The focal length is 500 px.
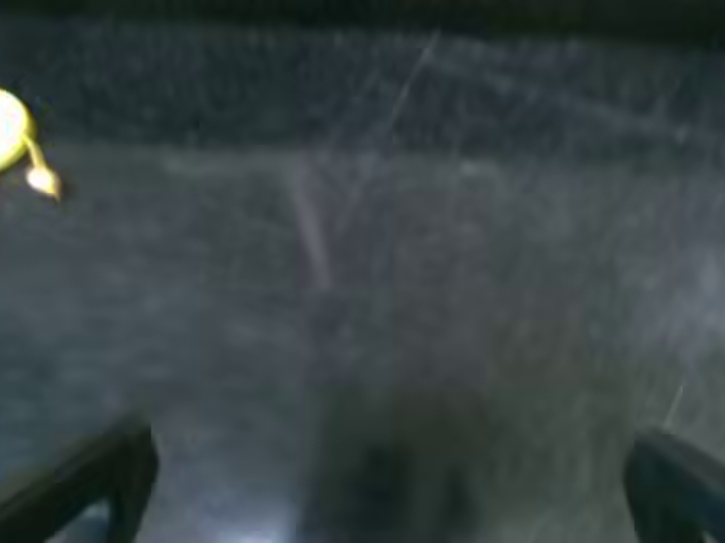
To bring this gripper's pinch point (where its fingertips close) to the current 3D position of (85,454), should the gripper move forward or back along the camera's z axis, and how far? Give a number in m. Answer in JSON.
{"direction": "back", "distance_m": 0.019}

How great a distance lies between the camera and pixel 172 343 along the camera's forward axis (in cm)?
22.3

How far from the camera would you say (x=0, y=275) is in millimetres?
240

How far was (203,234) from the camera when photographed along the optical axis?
248 millimetres

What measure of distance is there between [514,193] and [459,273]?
57mm

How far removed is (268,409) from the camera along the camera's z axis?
20.9cm

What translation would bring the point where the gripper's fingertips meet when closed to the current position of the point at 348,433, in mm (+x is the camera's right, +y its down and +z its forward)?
(-12, 35, 105)

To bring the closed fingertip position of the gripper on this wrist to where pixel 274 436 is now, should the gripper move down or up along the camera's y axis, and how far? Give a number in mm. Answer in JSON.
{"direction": "down", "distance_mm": 36}

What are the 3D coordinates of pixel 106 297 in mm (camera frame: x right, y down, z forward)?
(-117, 12, 233)

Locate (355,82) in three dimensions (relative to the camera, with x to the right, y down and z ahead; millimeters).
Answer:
(-4, -111, 292)

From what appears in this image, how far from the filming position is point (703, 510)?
71 mm

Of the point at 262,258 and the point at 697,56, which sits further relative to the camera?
the point at 697,56

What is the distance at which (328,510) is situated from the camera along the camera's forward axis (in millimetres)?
191

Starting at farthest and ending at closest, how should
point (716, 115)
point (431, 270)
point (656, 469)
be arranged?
point (716, 115) > point (431, 270) > point (656, 469)

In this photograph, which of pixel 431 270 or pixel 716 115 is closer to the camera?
pixel 431 270

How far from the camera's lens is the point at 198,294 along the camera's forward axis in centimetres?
23.3

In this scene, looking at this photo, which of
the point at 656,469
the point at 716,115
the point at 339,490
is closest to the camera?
the point at 656,469

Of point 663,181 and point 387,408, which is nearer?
point 387,408

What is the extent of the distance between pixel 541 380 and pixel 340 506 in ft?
0.33

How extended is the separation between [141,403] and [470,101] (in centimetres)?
23.1

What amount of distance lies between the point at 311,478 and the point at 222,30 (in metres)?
0.27

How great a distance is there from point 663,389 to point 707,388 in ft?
0.07

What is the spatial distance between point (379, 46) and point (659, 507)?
290mm

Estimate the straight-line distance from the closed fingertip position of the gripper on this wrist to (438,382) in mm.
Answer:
118

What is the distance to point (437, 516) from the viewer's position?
0.19 meters

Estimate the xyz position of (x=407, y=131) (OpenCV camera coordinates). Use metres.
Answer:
(0.025, -0.078, 0.275)

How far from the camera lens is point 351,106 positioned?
0.28 meters
